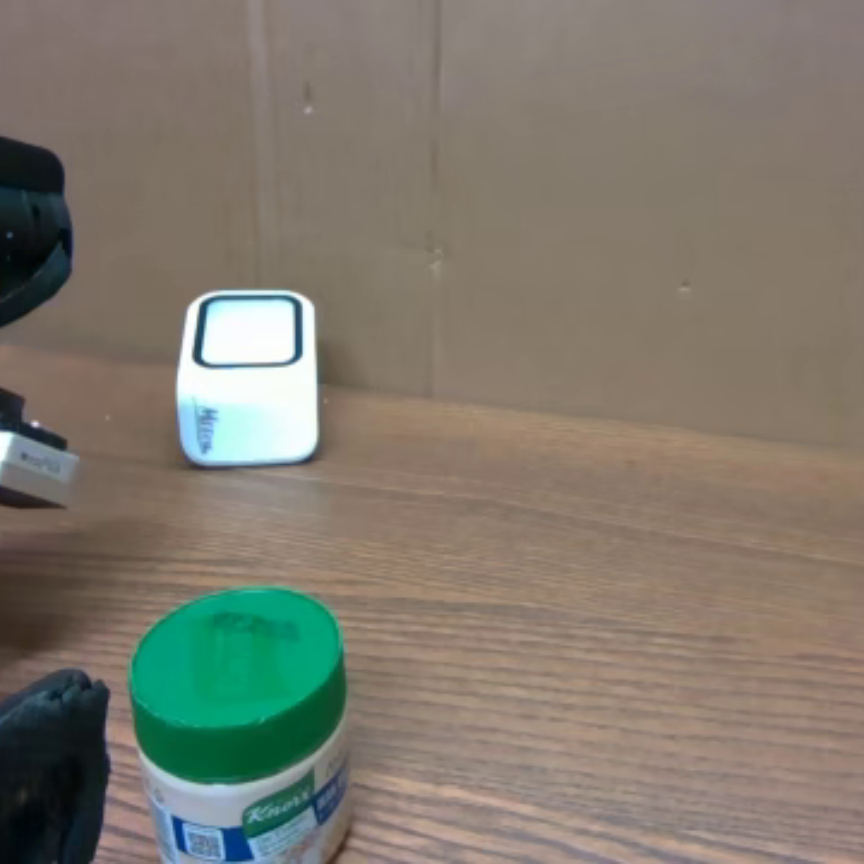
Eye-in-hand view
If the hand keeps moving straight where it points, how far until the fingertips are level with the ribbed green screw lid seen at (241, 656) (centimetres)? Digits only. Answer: 12.2
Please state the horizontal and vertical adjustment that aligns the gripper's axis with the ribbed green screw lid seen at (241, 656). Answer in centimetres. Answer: left by 8.7, down by 9.7
